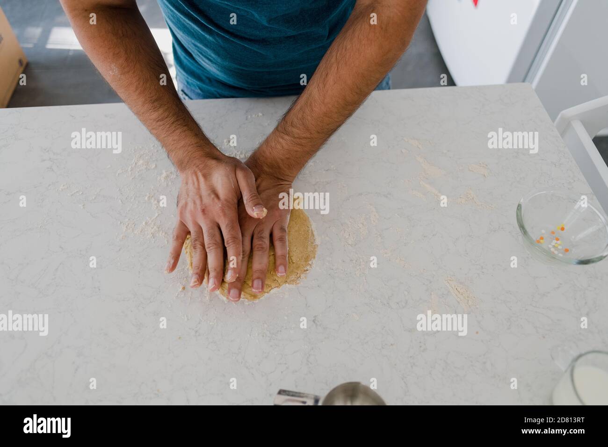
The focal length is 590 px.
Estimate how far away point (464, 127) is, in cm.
96.1
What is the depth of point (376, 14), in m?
0.792
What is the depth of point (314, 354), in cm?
76.7
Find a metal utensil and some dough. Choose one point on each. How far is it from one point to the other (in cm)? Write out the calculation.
Metal utensil: pixel (332, 396), depth ~ 69.6 cm
Dough: pixel (294, 257), depth ~ 84.7 cm
Difference across the image ~ 16.3 cm
Depth difference = 84.7 - 69.6 = 15.1 cm
Total distance = sqrt(difference across the image**2 + depth difference**2) = sqrt(16.3**2 + 15.1**2) = 22.2 cm
